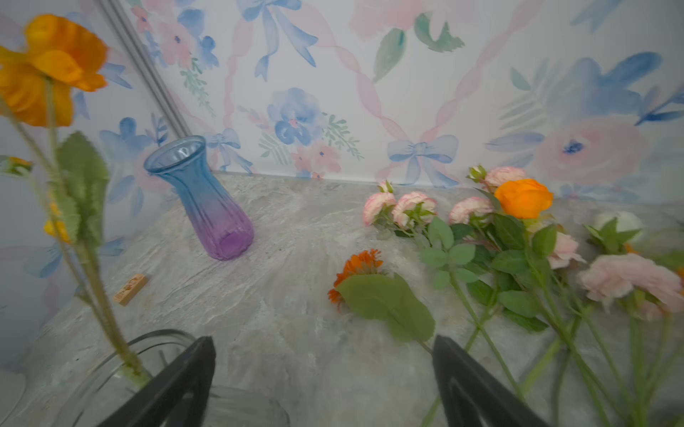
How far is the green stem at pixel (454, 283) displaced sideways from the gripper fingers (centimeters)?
From here, 20.7 centimeters right.
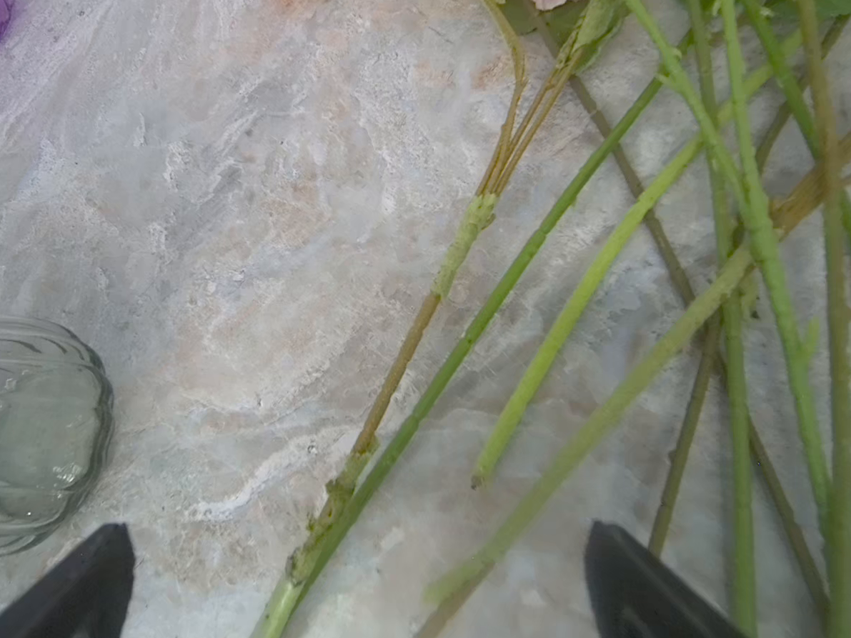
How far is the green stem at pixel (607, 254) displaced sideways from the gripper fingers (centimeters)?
From here, 9.8 centimeters right.
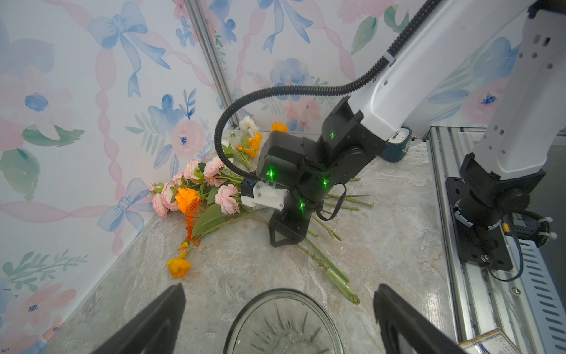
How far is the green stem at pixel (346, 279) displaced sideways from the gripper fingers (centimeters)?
From here, 12.8 centimeters right.
